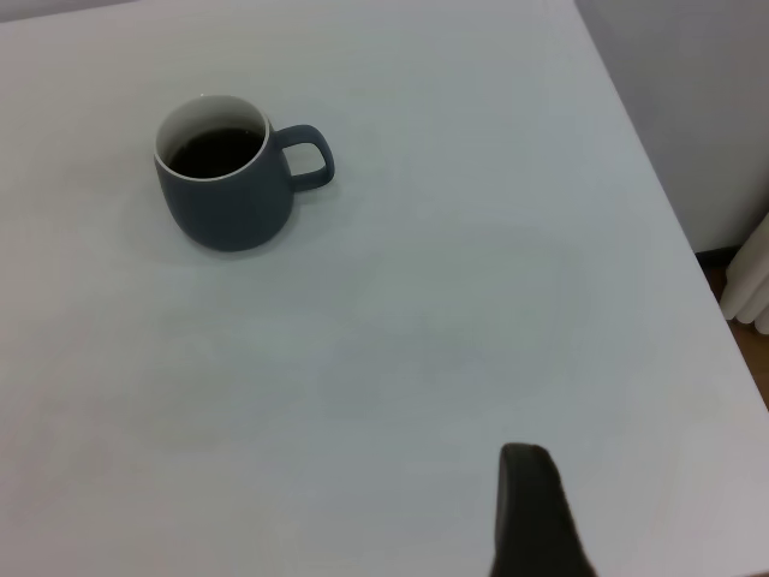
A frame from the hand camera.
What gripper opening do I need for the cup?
11.1 centimeters.
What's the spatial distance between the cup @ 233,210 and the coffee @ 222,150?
6.9 centimeters.
